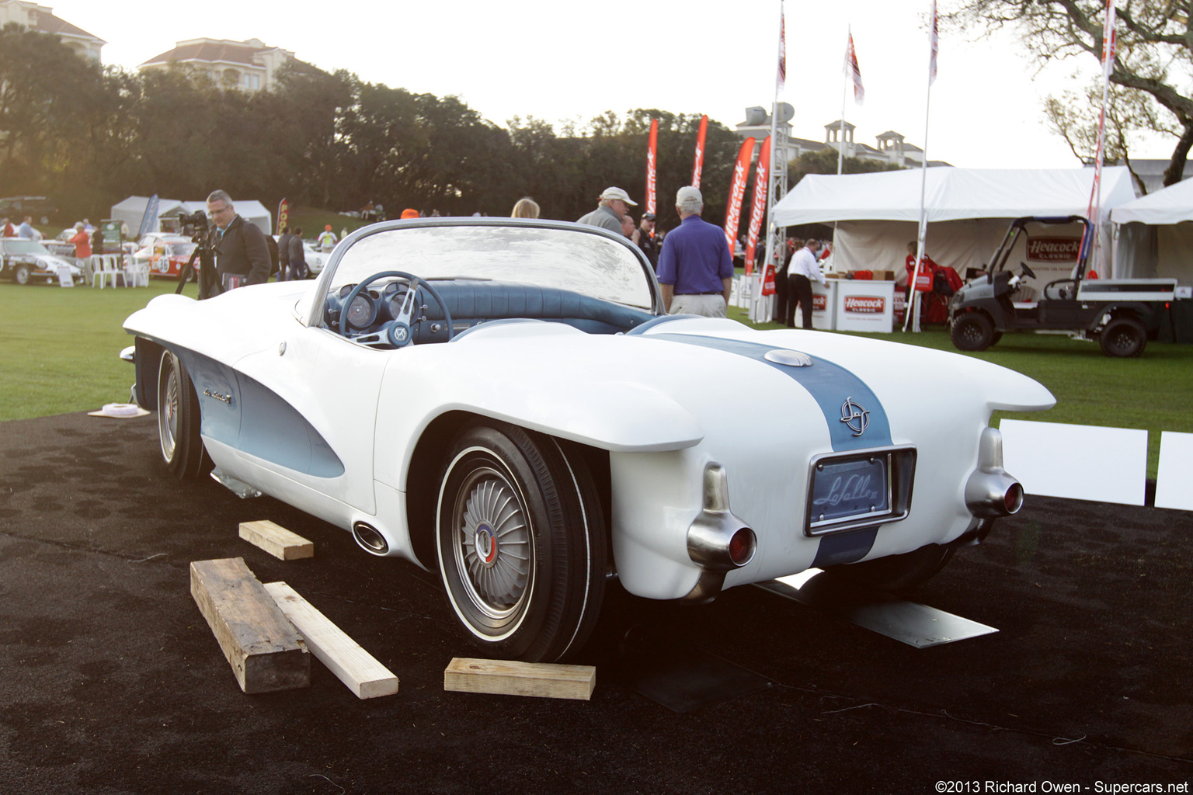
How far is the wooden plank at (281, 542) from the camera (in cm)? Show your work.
Opposite edges: (241, 522), (310, 557)
Physical span: about 33.0 cm
Apparent span = sqrt((310 - 241)^2 + (557 - 522)^2) = 77 px
Focal length: about 970 px
Depth = focal length * physical span / apparent span = 970 * 33.0 / 77 = 415.7 cm
